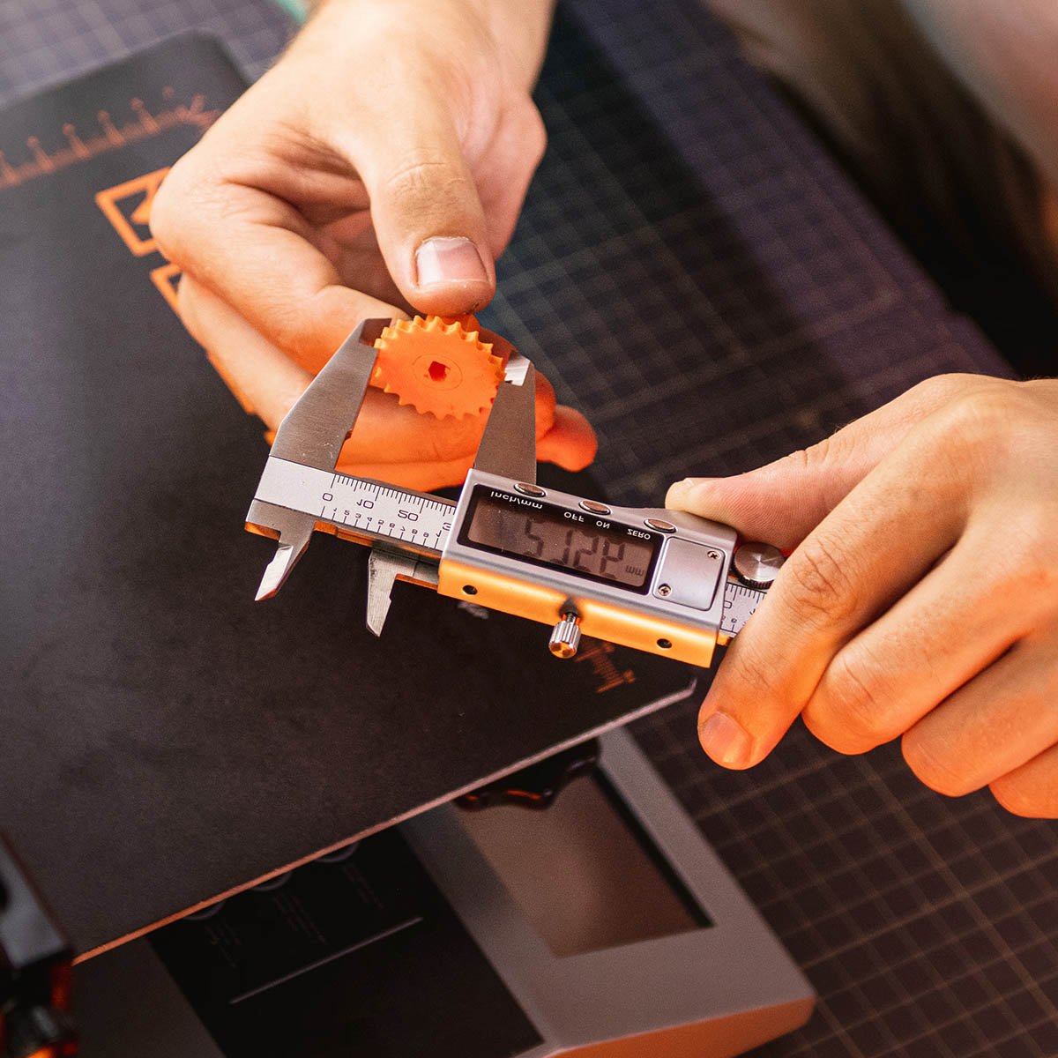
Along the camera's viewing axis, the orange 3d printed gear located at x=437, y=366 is 0.370 m out.
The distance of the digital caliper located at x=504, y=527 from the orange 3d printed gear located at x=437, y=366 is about 0.050 m.
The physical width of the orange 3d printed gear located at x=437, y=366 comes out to 0.030 m.
